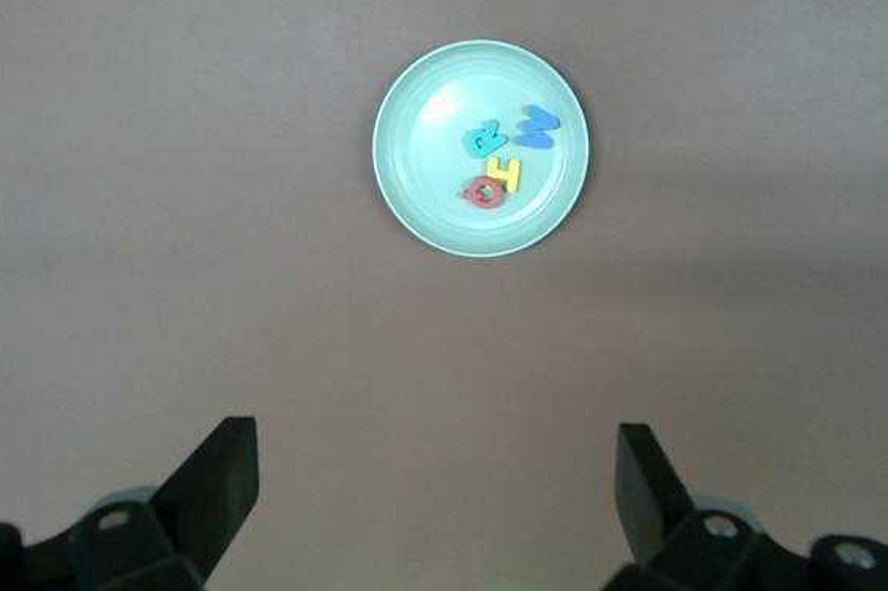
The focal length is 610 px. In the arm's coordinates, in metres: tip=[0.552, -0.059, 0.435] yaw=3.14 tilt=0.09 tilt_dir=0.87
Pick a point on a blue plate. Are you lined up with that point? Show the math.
Blue plate: pixel (480, 130)
Where the gripper would land: (491, 217)
Offset right in the picture ~ -0.009 m
Offset up in the picture ~ 0.084 m
Picture right, in the arm's axes = (cos(yaw), sin(yaw)) = (cos(3.14), sin(3.14)) = (-1.000, 0.002)
Picture up, in the arm's axes = (-sin(yaw), cos(yaw)) = (-0.002, -1.000)
Move = offset right * picture right + offset up * picture up = -0.009 * (-1.000, 0.002) + 0.084 * (-0.002, -1.000) = (0.009, -0.084) m
Target = tip + move = (0.552, -0.059) + (0.009, -0.084) = (0.561, -0.143) m
Length of the move = sqrt(0.009**2 + (-0.084)**2) = 0.084 m
Lined up (within 0.02 m)? 0.084 >= 0.02, so no
